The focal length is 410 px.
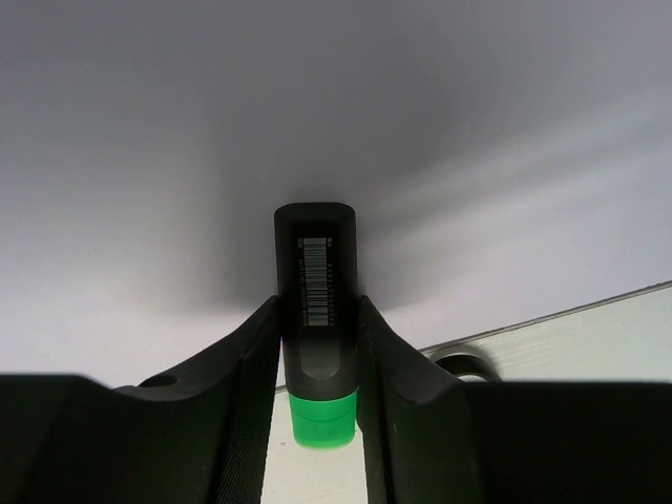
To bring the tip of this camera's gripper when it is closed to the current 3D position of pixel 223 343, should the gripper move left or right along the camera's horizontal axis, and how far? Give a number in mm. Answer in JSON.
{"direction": "left", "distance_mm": 21}

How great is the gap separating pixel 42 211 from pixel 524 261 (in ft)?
0.507

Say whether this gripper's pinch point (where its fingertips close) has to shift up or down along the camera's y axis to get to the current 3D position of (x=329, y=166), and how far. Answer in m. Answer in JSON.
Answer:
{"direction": "up", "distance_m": 0.043}

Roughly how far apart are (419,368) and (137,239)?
98 millimetres

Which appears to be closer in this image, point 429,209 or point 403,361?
point 403,361

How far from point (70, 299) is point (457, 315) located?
139 mm

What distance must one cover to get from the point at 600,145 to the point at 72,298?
0.580 ft

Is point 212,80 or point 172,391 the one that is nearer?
point 172,391

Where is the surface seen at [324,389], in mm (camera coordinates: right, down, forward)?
(-4, 44, 139)

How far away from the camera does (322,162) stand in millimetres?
116

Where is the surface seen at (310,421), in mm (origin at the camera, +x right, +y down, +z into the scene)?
(-9, 59, 147)

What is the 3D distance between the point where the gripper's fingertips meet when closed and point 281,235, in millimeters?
38

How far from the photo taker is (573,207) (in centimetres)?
12.4

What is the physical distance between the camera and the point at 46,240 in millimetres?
132

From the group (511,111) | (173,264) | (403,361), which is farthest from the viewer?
(173,264)

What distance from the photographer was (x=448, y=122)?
110mm

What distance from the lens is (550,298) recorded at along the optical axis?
0.144m

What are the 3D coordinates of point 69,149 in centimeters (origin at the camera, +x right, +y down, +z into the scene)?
(-7.5, -3.1, 11.5)

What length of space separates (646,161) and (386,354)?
0.095 metres

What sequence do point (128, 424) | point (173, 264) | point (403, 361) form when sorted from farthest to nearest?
point (173, 264) → point (403, 361) → point (128, 424)

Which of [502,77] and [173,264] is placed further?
[173,264]

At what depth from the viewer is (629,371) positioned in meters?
0.169

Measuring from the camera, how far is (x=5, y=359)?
0.164 meters

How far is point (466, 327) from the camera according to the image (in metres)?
0.152

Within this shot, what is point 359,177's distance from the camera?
0.119 metres

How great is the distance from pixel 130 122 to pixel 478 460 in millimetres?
116

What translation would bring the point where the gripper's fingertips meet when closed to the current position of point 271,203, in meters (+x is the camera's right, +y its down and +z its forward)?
(-0.013, -0.033, -0.026)
